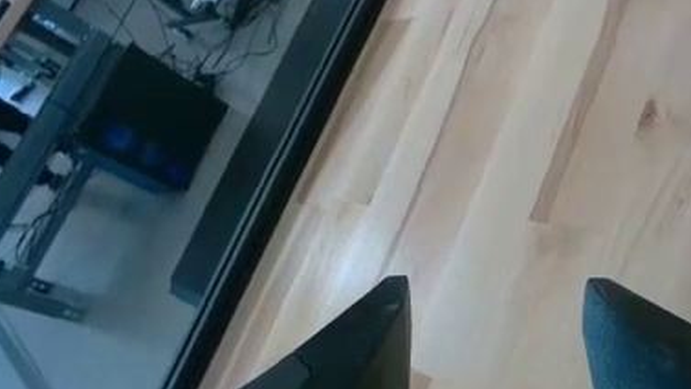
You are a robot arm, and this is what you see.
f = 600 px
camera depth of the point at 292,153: 0.495 meters
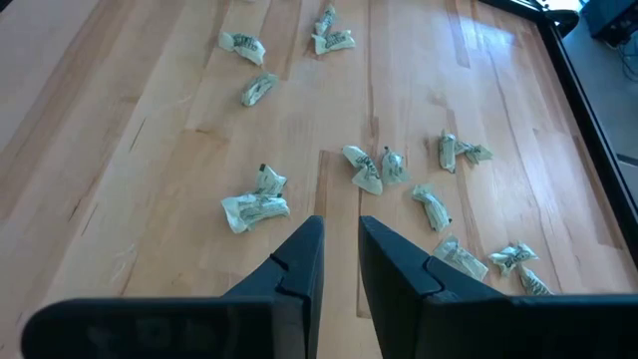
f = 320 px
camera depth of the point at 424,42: 0.478 meters
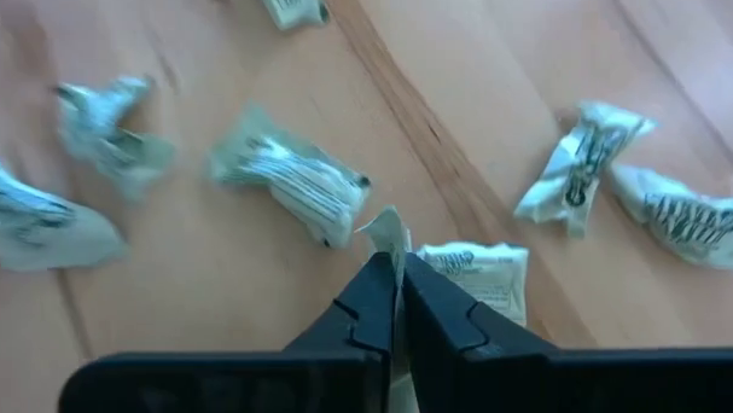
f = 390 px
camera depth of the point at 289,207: 0.124 meters
